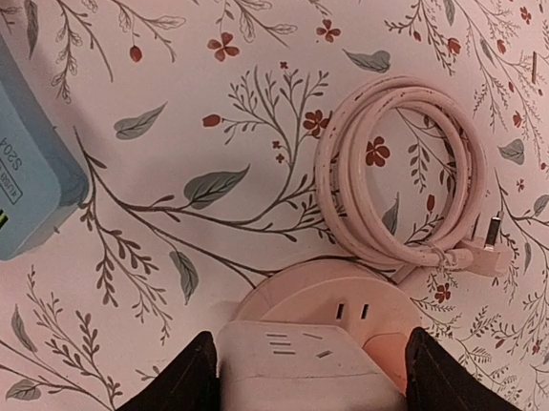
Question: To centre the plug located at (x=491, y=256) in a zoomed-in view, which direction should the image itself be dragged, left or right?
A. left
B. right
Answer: A

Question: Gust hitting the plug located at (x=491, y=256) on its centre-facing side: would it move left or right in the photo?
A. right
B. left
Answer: A

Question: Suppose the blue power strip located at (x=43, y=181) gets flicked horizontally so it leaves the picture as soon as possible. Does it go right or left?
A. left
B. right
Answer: A

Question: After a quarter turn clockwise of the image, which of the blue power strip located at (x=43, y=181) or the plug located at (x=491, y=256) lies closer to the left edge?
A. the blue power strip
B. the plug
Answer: B

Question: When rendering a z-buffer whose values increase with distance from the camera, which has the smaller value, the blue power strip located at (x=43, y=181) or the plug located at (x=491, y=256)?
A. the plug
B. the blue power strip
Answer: B

